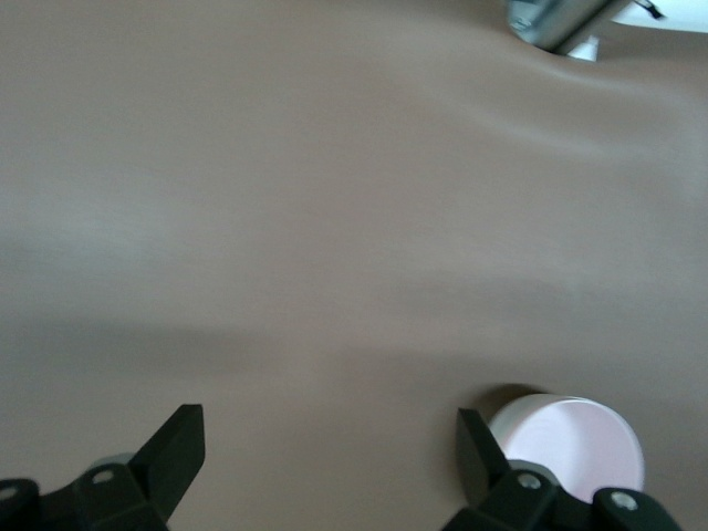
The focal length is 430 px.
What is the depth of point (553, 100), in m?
0.370
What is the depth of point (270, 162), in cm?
34.2
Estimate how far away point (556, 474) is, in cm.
36.1
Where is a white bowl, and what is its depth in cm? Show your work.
Pixel: (573, 436)
Edges: (507, 404), (643, 480)
Apparent size = √((643 − 507)² + (480 − 404)²) = 156 px
Physical size ≈ 12.5 cm
Depth = focal length × physical size ÷ apparent size = 430 × 12.5 ÷ 156 = 34.5 cm
